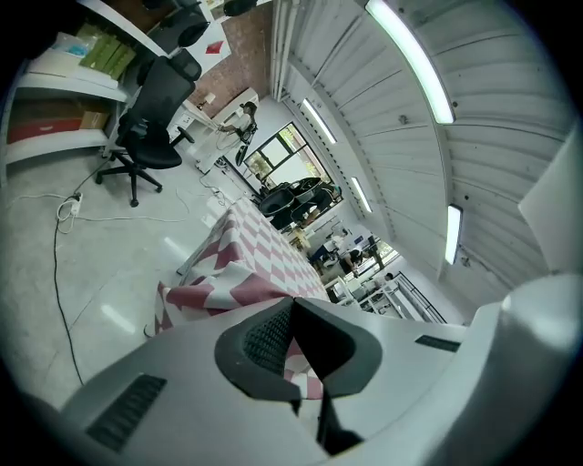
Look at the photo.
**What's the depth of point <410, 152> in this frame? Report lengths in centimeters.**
Approximately 171 centimeters.

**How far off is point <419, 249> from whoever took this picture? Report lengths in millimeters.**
Approximately 3123 millimeters.

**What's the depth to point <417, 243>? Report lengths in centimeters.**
Approximately 306 centimeters.

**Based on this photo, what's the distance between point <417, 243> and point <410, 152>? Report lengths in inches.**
Approximately 102 inches.

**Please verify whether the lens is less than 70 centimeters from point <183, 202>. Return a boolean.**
False

